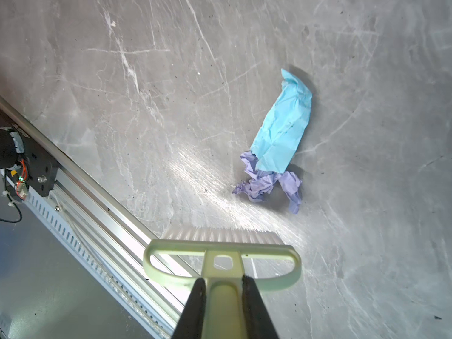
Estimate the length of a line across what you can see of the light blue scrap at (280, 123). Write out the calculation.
Physical span: about 3.6 cm
Edges: (265, 117), (303, 132)
Span in the image = sqrt((303 - 265)^2 + (132 - 117)^2) = 41 px
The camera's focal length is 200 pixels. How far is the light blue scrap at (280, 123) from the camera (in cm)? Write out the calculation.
Depth = focal length * physical span / span in the image = 200 * 3.6 / 41 = 17.6 cm
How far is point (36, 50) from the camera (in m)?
0.313
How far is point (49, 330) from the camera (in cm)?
41.8
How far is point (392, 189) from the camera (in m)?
0.177
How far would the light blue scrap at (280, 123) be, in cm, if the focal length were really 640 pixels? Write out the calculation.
Depth = focal length * physical span / span in the image = 640 * 3.6 / 41 = 56.2 cm
